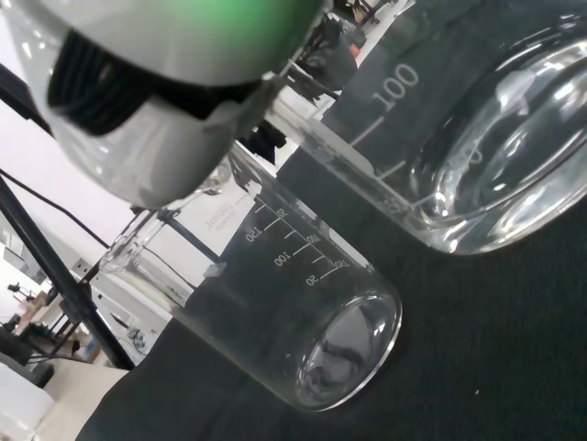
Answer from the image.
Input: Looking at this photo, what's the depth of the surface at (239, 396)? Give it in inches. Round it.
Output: Approximately 11 in.
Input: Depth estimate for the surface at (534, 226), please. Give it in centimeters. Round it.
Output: That's 19 cm.
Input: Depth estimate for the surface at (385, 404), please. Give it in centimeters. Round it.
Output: The camera is 19 cm from the surface at (385, 404).
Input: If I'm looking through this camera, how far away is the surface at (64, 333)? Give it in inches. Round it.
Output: Roughly 136 in from the viewpoint.
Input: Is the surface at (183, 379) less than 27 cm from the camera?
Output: No.
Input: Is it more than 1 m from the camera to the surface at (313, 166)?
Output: No.
